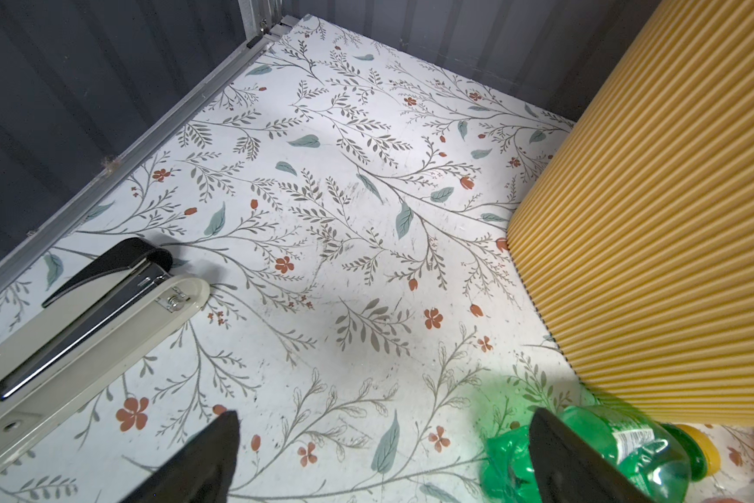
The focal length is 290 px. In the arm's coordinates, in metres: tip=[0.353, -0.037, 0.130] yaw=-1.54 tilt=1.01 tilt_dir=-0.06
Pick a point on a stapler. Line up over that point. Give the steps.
Stapler: pixel (78, 314)
Where the gripper would land: (353, 438)
Gap right in the image: about -0.172 m
Gap up in the image: about 0.061 m
Image right, in the arm's axes = (cos(yaw), sin(yaw)) = (cos(-1.54), sin(-1.54)) = (0.031, -1.000)
Image up, in the arm's axes = (-sin(yaw), cos(yaw)) = (1.000, 0.031)
Move = gap right * image right + gap up * image up = -0.172 * (0.031, -1.000) + 0.061 * (1.000, 0.031) = (0.056, 0.174) m
New position = tip + move = (0.353, -0.037) + (0.056, 0.174) = (0.409, 0.137) m
Length of the move = sqrt(0.056^2 + 0.174^2) = 0.183 m
Lined up before moving (within 0.02 m)? 0.183 >= 0.02, so no
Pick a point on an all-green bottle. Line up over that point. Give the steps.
All-green bottle: pixel (621, 446)
Where the gripper would land: (353, 438)
Gap right in the image: about 0.154 m
Gap up in the image: about -0.005 m
Image right, in the arm's axes = (cos(yaw), sin(yaw)) = (cos(-1.54), sin(-1.54)) = (0.031, -1.000)
Image up, in the arm's axes = (-sin(yaw), cos(yaw)) = (1.000, 0.031)
Move = gap right * image right + gap up * image up = 0.154 * (0.031, -1.000) + (-0.005) * (1.000, 0.031) = (0.000, -0.154) m
New position = tip + move = (0.353, -0.037) + (0.000, -0.154) = (0.353, -0.191) m
Length of the move = sqrt(0.000^2 + (-0.154)^2) = 0.154 m
Lined up before moving (within 0.02 m)? 0.154 >= 0.02, so no
